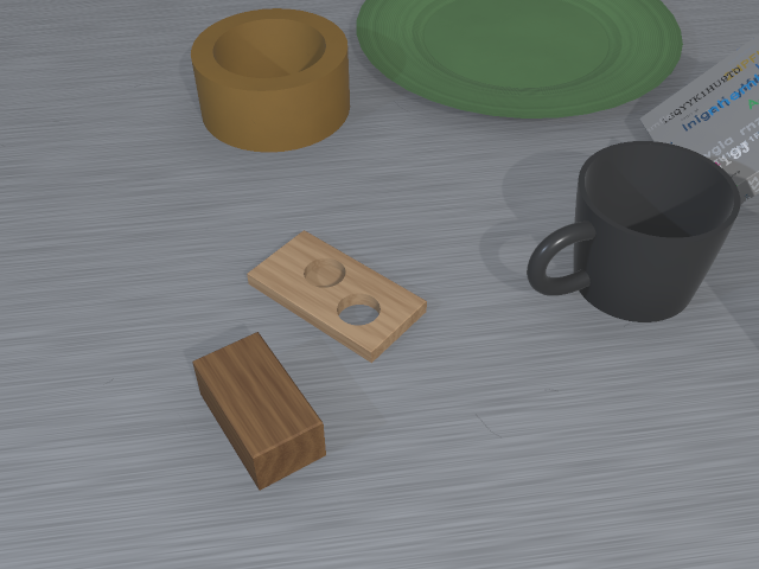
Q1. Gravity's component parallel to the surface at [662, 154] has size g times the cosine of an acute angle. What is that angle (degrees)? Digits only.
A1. 3

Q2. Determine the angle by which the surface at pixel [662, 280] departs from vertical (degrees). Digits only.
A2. 6

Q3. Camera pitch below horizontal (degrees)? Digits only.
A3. 46

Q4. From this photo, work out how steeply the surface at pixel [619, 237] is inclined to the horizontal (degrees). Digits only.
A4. 87

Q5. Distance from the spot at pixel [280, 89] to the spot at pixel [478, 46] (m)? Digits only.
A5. 0.19

